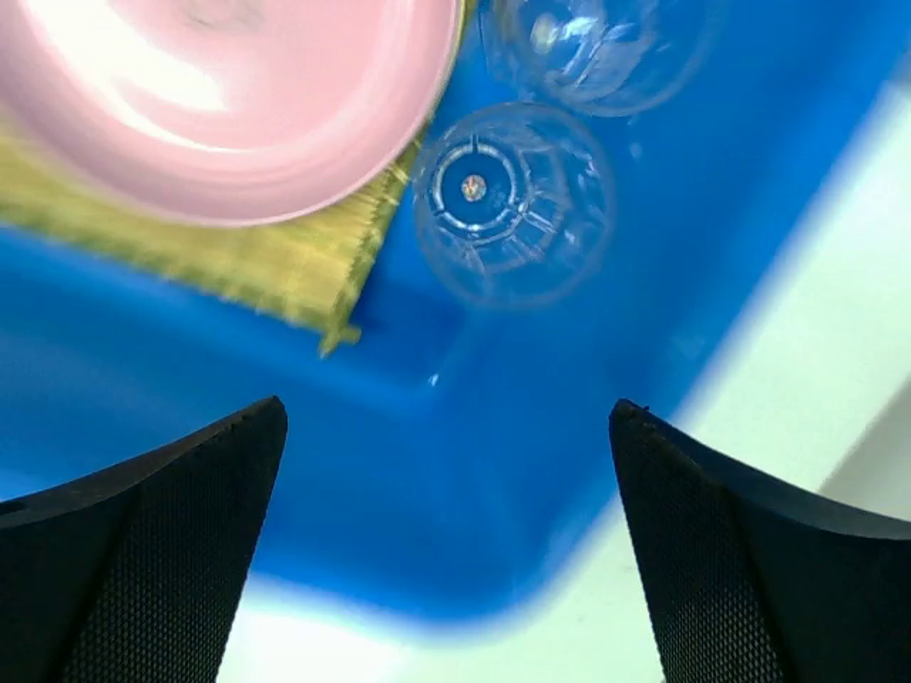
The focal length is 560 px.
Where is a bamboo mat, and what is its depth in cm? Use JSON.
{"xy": [271, 263], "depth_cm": 28.7}
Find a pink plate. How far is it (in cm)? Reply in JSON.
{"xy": [228, 100], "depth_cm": 24.6}
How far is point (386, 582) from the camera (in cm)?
21.6
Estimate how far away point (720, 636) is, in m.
0.084
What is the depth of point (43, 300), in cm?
25.8
